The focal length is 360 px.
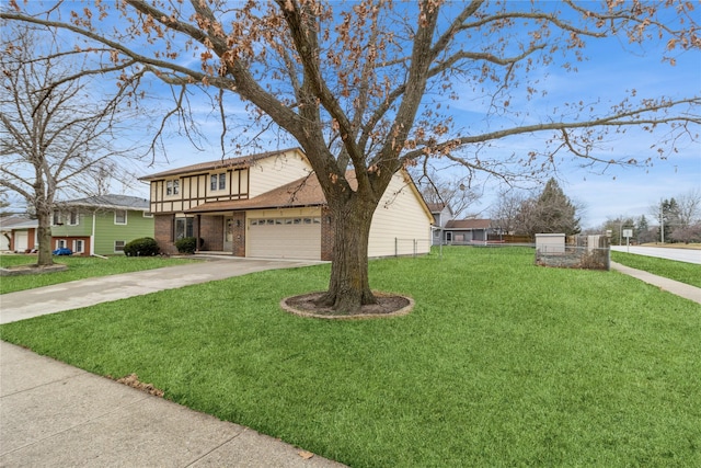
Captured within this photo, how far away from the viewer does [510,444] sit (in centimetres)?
262

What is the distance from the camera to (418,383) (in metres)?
3.63

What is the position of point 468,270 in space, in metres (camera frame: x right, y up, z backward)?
(3.90, -1.20, -11.80)

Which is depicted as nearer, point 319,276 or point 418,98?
point 418,98

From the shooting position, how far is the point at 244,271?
1232 cm

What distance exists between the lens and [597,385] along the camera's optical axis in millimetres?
3609

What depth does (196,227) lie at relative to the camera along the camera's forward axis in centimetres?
2120

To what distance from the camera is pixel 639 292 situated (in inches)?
328

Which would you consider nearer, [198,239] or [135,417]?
[135,417]

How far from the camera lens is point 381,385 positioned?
11.8ft

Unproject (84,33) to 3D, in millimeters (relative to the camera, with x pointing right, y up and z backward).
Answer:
(-3734, 2818, -5012)

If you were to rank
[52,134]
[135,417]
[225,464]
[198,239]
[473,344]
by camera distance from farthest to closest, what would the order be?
[198,239]
[52,134]
[473,344]
[135,417]
[225,464]

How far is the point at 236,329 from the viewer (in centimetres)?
545

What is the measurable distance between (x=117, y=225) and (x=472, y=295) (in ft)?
90.5

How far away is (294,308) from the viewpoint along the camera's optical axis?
6.68 meters

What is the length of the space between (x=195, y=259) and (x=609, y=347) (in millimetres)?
17236

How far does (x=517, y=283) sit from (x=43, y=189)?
16.6 metres

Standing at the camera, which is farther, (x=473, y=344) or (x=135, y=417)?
(x=473, y=344)

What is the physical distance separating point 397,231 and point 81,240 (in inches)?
912

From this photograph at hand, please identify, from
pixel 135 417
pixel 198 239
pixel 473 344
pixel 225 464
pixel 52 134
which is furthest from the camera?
pixel 198 239

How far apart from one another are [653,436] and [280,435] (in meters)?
2.88

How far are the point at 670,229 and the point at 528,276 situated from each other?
235ft

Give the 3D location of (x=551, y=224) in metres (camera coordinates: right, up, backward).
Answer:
(21.67, 1.06, -38.44)
